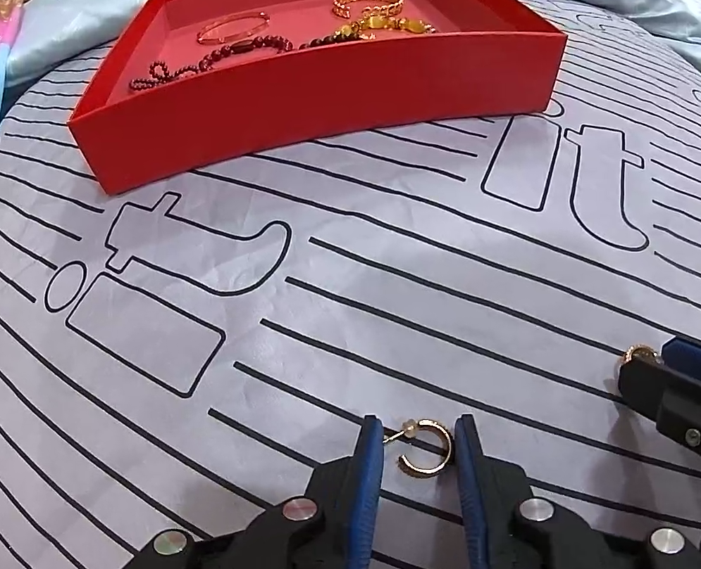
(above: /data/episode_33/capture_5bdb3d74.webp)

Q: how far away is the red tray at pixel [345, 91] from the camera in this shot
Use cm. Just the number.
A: 18.3
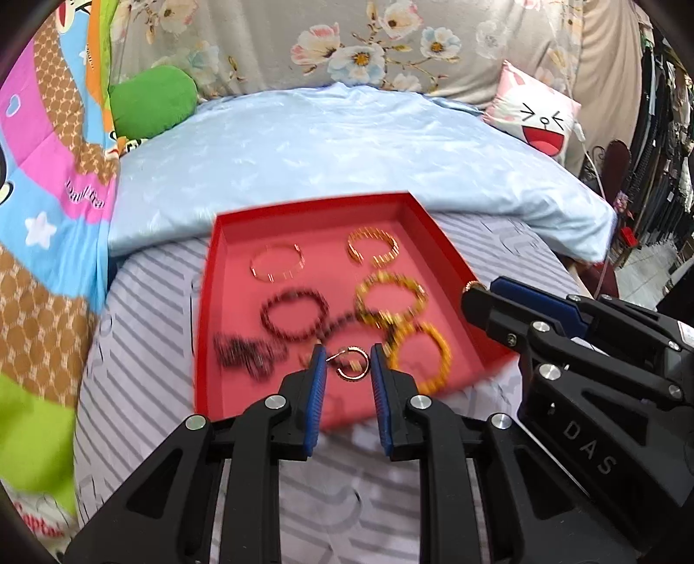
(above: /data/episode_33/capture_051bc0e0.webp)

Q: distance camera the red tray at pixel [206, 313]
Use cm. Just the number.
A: 20.4
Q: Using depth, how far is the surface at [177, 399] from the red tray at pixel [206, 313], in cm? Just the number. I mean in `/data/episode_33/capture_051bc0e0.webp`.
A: 8.6
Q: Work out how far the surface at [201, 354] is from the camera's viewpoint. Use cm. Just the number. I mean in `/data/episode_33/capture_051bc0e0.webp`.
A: 17.4
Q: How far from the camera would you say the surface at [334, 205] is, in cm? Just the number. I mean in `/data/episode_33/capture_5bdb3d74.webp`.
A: 17.9
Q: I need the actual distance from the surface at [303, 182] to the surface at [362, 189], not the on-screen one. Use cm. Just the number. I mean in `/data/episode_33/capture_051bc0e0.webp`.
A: 8.4
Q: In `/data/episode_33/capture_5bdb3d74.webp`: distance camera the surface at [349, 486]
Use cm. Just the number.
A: 8.7
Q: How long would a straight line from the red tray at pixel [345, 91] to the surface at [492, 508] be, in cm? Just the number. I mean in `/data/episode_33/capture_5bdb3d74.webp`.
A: 17.4
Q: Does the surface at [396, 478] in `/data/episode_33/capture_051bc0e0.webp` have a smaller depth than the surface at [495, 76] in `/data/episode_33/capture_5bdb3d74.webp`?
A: Yes
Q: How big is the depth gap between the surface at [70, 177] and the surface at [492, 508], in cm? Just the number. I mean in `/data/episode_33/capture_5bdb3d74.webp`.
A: 14.0
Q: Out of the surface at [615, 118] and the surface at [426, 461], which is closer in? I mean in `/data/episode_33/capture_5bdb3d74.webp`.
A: surface at [426, 461]
